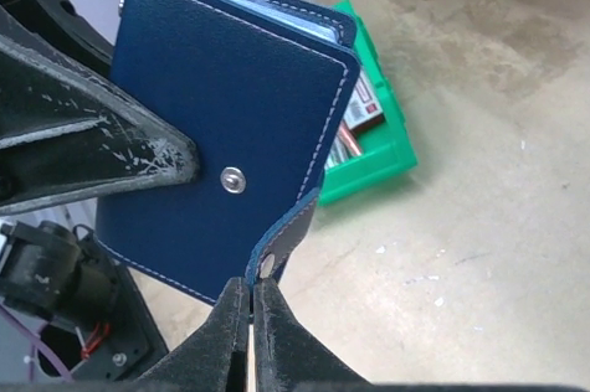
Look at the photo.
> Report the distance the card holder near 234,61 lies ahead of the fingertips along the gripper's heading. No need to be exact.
5 centimeters
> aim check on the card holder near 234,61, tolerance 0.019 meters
no
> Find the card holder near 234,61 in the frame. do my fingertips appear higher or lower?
lower
